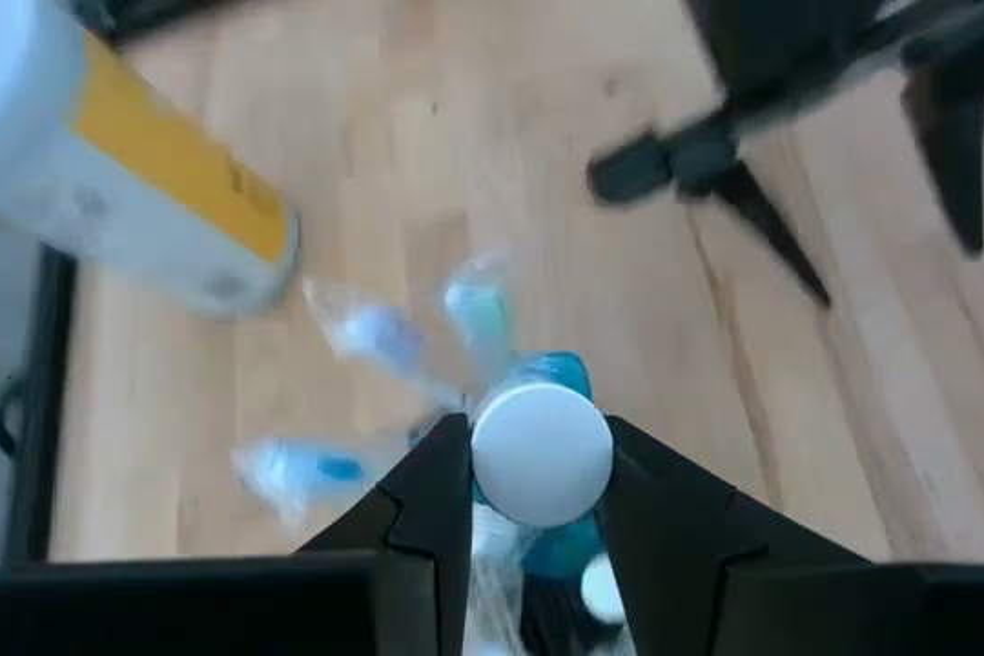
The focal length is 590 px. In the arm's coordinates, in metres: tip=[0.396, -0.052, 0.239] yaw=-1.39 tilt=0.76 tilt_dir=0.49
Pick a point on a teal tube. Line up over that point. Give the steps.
Teal tube: at (536, 449)
Going straight down, the gripper lands at: (536, 436)
Gap right in the image ≈ 0.003 m
Gap up in the image ≈ -0.006 m
Image right, in the arm's axes = (cos(yaw), sin(yaw)) = (cos(-1.39), sin(-1.39)) = (0.180, -0.984)
Image up, in the arm's axes = (-sin(yaw), cos(yaw)) = (0.984, 0.180)
Move = gap right × image right + gap up × image up = 0.003 × (0.180, -0.984) + (-0.006) × (0.984, 0.180) = (-0.005, -0.004) m
Goal = tip + move = (0.396, -0.052) + (-0.005, -0.004) = (0.391, -0.056) m
Length of the move = √((-0.005)² + (-0.004)²) = 0.006 m
Lined up before the move (within 0.02 m)? 0.006 < 0.02, so yes
